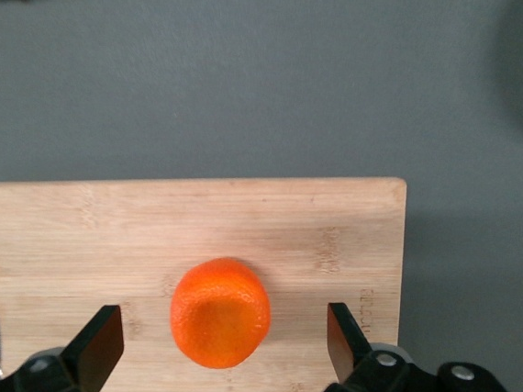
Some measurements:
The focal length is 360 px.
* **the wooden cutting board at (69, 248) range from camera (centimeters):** 27.9
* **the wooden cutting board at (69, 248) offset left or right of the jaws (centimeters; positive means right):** -13.1
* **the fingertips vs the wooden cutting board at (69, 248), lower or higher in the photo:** lower
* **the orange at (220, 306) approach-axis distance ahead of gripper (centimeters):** 6.2
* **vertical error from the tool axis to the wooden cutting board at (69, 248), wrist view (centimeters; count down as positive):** -0.9
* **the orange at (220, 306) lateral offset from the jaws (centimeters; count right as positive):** -0.8
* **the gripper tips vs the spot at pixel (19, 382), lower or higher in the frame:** higher
